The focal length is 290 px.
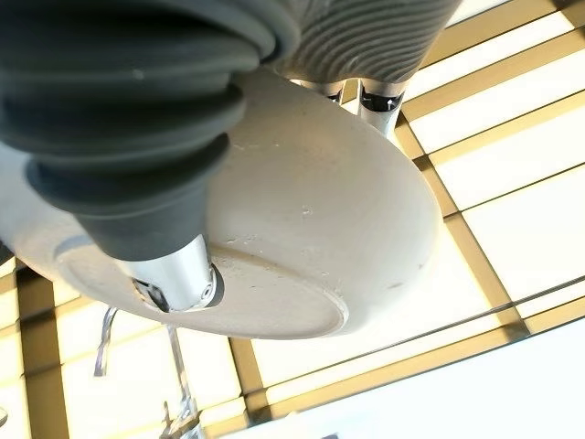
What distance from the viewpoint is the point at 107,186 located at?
0.061 metres

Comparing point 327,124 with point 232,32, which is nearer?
point 232,32

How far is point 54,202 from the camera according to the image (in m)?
0.064

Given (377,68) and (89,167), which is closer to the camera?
(89,167)

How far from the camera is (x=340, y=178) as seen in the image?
0.088 metres

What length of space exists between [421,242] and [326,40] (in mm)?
82

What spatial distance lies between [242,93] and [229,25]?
1.4 centimetres

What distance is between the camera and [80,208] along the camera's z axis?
6.3 cm

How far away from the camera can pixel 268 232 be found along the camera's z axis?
0.333 feet

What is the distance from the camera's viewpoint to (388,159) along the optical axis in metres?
0.087

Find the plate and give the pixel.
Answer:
(302,239)

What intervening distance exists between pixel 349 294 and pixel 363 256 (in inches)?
0.76

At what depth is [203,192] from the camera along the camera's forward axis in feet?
0.244

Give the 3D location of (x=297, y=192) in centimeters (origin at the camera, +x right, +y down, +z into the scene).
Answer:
(0.6, -1.3, 9.2)

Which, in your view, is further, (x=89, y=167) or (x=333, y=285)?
(x=333, y=285)

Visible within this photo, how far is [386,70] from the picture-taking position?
3.72 inches

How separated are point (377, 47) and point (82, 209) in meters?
0.089

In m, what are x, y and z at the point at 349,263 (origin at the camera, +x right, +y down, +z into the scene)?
(0.028, 0.012, 0.114)
